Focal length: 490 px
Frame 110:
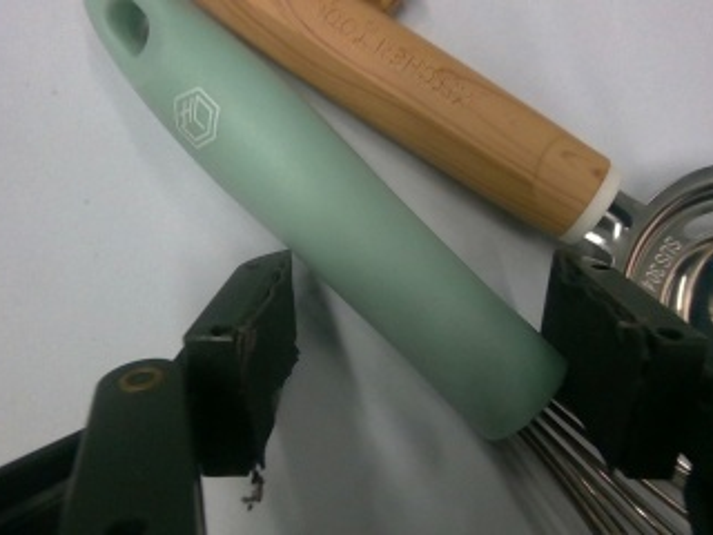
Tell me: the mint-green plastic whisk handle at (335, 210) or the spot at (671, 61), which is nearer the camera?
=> the mint-green plastic whisk handle at (335, 210)
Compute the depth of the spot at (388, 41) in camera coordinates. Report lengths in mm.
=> 105mm
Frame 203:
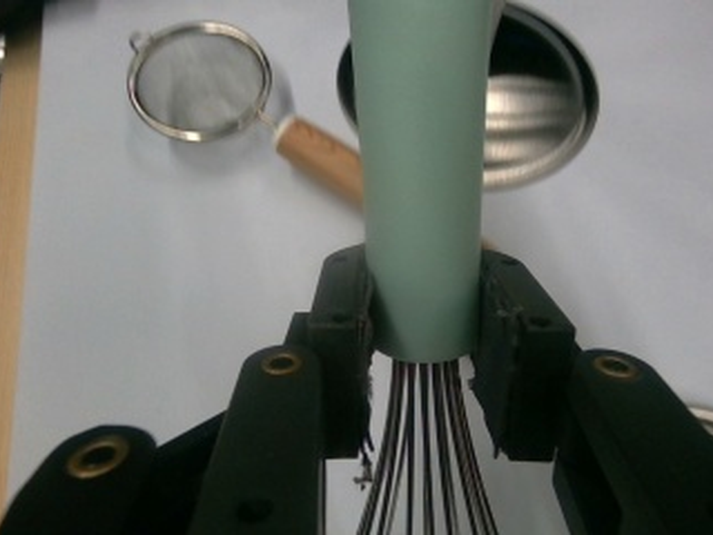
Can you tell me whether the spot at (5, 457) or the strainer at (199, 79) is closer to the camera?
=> the spot at (5, 457)
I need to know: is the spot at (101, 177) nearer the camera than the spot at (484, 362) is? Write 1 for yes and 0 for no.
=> 0
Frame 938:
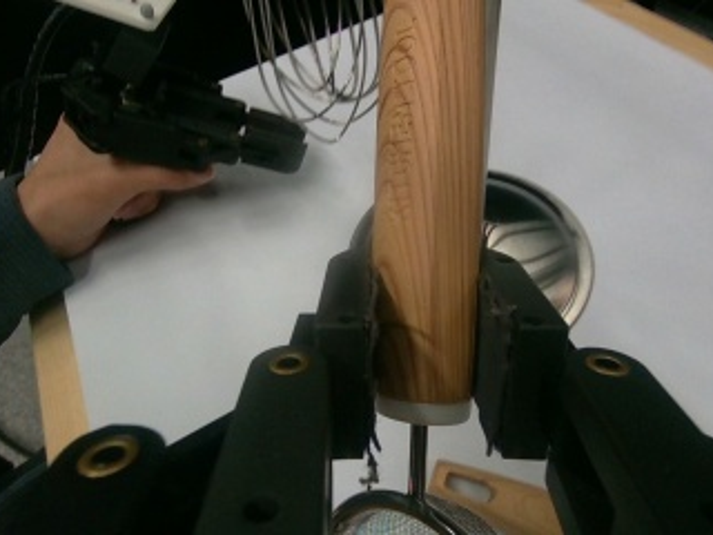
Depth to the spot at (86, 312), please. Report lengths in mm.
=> 321mm
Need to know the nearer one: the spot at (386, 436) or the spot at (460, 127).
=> the spot at (460, 127)
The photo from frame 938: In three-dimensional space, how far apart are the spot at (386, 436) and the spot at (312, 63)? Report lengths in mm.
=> 346mm
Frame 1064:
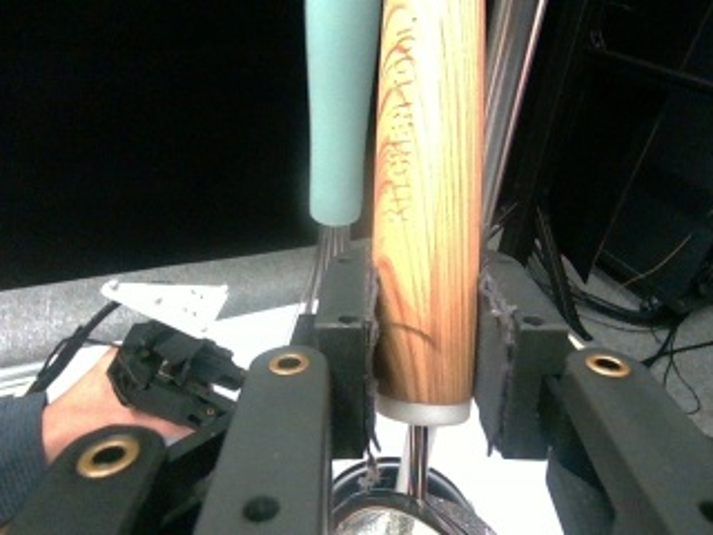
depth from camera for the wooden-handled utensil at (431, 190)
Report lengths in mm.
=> 94mm
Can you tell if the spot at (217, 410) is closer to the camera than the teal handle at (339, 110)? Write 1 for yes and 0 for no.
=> 0
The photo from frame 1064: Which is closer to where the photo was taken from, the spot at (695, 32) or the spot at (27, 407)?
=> the spot at (27, 407)
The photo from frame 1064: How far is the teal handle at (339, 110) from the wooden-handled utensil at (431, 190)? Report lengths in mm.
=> 92mm
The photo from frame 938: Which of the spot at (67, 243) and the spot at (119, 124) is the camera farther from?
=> the spot at (67, 243)
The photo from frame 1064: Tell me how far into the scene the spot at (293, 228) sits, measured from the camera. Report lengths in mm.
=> 1559mm
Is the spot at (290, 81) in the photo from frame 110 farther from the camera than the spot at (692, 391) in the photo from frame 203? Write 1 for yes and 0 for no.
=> 0
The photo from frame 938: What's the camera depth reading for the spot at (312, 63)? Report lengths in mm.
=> 449mm
